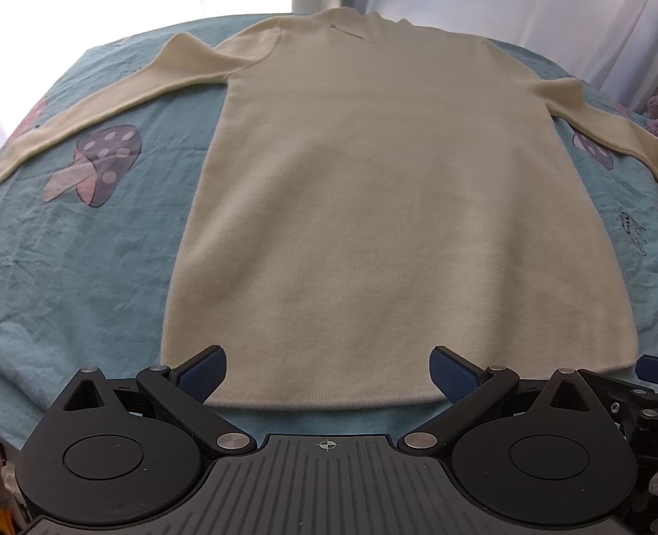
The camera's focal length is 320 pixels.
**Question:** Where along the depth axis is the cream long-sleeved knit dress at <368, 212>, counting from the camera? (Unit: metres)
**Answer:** 0.220 metres

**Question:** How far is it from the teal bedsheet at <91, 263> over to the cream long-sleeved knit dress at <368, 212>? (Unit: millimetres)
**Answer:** 224 millimetres

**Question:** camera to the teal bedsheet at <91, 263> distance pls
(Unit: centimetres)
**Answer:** 20.6 centimetres

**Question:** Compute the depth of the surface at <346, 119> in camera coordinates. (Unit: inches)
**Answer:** 10.5 inches

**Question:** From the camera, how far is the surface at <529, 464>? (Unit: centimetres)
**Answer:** 4.5 centimetres

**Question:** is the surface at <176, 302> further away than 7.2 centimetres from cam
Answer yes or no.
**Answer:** yes

